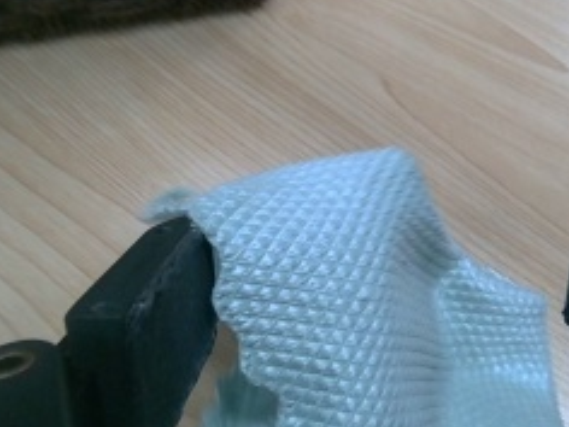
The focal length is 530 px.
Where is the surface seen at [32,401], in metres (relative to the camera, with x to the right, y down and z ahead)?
(-0.027, 0.021, 0.061)

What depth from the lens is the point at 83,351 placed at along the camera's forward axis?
67 millimetres

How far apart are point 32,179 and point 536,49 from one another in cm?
19.8

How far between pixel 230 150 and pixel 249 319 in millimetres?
113

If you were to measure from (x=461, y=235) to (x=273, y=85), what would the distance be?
0.297 feet

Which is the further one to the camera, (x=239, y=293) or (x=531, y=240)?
(x=531, y=240)

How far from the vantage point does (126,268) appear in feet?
0.255

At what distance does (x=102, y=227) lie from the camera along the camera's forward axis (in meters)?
0.183

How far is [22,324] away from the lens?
0.170 m

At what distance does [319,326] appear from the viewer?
0.086 m

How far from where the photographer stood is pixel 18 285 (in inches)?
6.93

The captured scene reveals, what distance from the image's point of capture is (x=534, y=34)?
207 mm

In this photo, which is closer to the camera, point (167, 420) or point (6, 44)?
point (167, 420)

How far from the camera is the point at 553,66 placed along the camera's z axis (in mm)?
200

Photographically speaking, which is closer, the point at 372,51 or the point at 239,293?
the point at 239,293

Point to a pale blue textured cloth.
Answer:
(379, 288)

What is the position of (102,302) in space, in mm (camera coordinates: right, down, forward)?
(-23, 11, 69)

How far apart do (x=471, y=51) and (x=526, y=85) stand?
2.6cm
